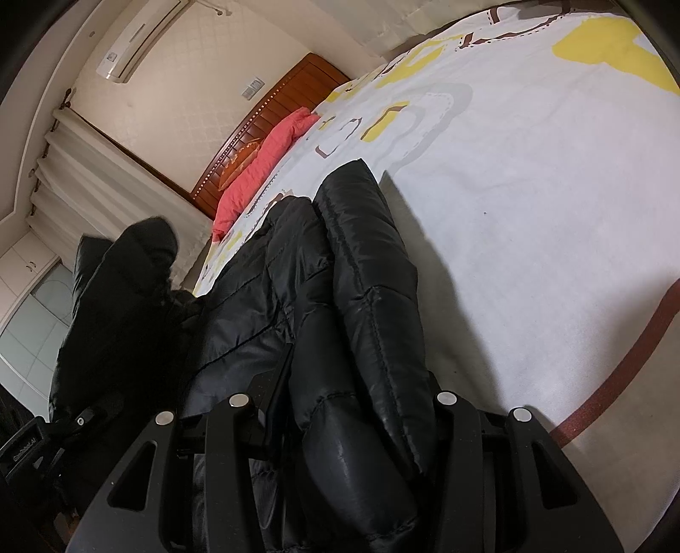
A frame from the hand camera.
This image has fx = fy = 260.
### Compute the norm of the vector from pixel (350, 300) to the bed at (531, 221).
3.0 inches

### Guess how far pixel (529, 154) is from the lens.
3.3 inches

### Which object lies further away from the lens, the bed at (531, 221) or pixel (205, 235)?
pixel (205, 235)

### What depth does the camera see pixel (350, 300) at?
4.1 inches

